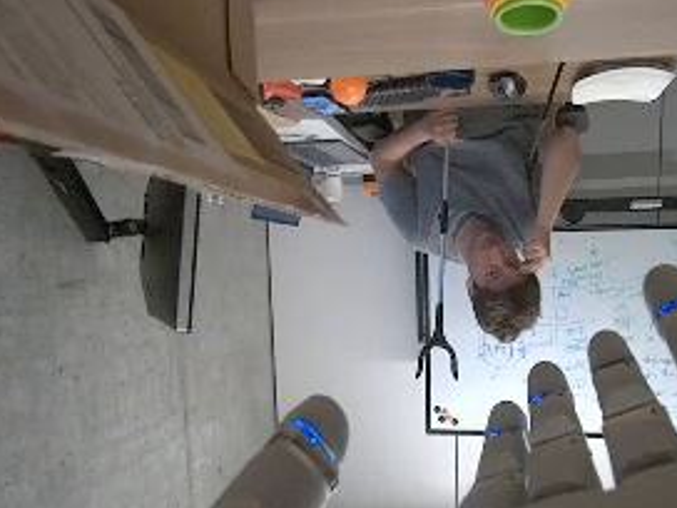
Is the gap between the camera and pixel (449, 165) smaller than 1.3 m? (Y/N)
N
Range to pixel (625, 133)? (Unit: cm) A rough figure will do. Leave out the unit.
231
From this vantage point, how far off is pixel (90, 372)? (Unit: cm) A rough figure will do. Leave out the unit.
156
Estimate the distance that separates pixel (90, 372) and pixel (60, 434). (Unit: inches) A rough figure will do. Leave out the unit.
7
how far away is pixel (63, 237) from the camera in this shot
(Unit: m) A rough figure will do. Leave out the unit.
1.53
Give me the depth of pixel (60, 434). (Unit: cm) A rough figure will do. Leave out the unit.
144
